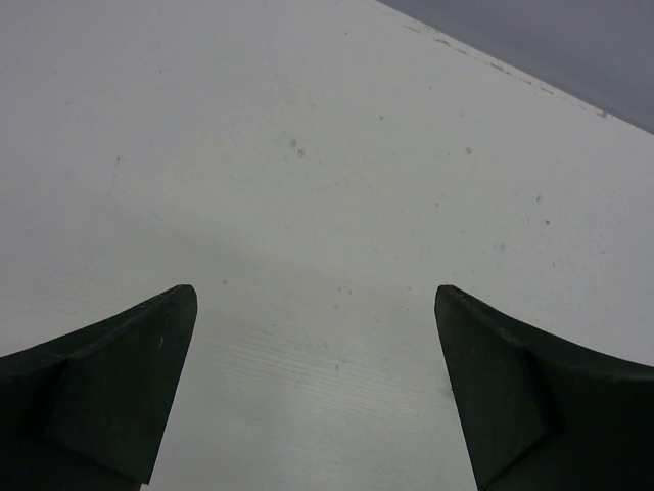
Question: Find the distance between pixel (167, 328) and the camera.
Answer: Estimated at 12.3 cm.

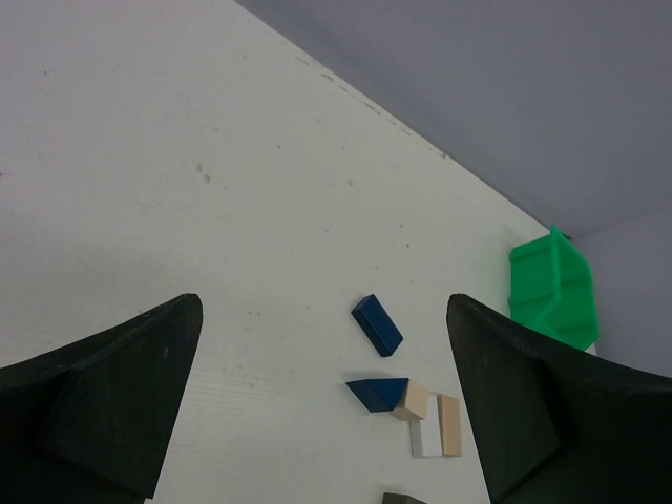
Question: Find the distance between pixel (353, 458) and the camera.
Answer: Estimated at 36.1 cm.

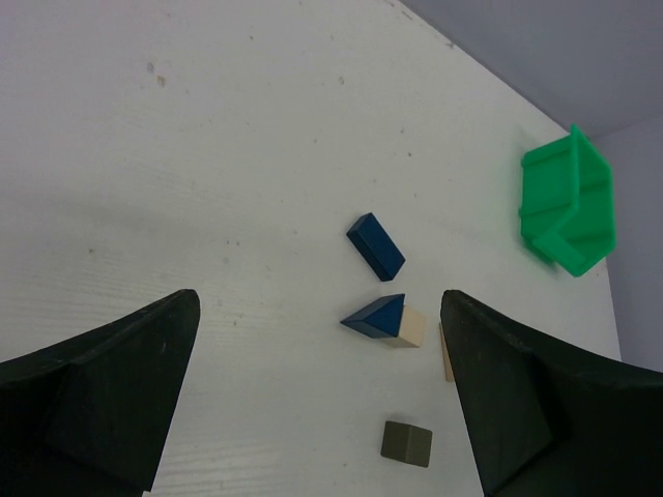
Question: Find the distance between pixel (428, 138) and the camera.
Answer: Estimated at 47.3 cm.

